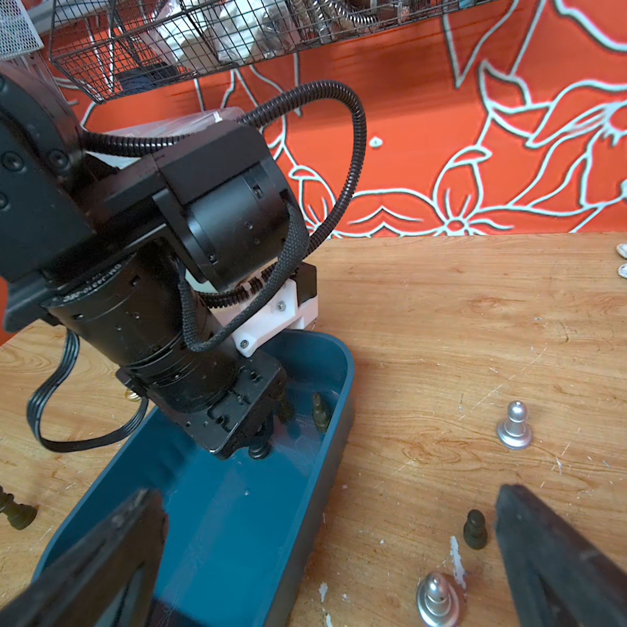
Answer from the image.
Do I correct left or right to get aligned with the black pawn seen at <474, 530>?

Pretty sure it's right.

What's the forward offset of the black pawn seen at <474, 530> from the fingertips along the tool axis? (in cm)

Around 8cm forward.

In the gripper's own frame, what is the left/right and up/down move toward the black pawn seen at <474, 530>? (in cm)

You'd move 9cm right and 14cm down.

